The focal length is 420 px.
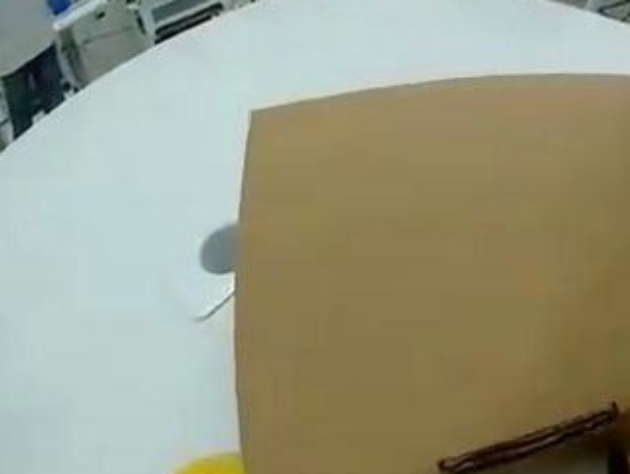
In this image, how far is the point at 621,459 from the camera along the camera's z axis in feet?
0.247

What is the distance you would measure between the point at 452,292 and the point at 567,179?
0.059m

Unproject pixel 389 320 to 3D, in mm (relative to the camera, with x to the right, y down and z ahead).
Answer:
(17, 19, 92)

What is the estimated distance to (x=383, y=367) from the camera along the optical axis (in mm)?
84

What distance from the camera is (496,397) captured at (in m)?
0.073

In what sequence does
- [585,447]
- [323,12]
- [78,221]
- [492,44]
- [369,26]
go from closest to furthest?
[585,447] < [78,221] < [492,44] < [369,26] < [323,12]

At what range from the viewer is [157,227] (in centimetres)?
29.0

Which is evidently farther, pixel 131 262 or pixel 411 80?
pixel 411 80

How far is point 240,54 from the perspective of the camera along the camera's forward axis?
514mm

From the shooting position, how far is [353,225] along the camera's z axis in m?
0.115

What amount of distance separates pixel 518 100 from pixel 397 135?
0.056 m

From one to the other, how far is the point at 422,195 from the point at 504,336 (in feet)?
0.164

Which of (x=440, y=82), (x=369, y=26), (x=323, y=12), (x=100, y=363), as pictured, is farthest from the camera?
(x=323, y=12)

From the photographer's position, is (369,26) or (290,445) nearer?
(290,445)

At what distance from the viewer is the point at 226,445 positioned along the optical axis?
0.171 m

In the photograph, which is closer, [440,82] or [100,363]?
[440,82]

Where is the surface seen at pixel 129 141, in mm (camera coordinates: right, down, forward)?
(-200, -100, 404)

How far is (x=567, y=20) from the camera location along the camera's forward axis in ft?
1.616

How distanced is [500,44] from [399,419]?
478 mm

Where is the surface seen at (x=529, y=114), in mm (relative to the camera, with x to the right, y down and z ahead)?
(79, -49, 140)

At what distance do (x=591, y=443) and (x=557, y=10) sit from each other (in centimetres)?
70.6

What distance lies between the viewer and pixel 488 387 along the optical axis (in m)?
0.076

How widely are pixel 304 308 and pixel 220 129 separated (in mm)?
303
